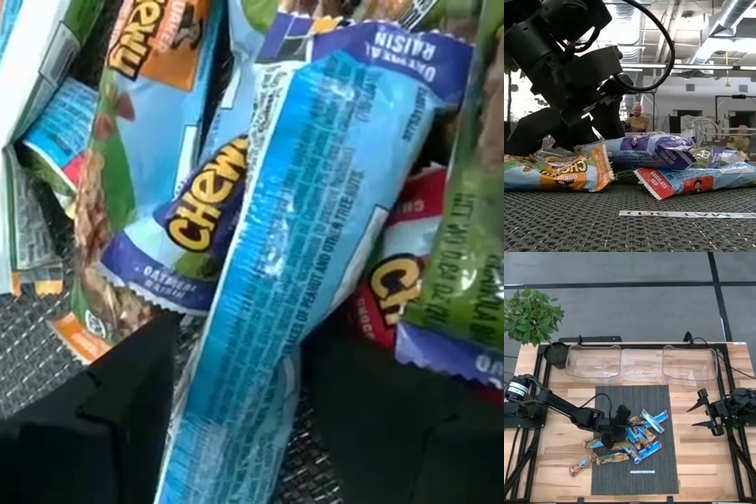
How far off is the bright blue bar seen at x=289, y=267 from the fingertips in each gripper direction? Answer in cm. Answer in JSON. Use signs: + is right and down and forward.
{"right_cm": 0.6, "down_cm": -2.5, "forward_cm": -1.7}
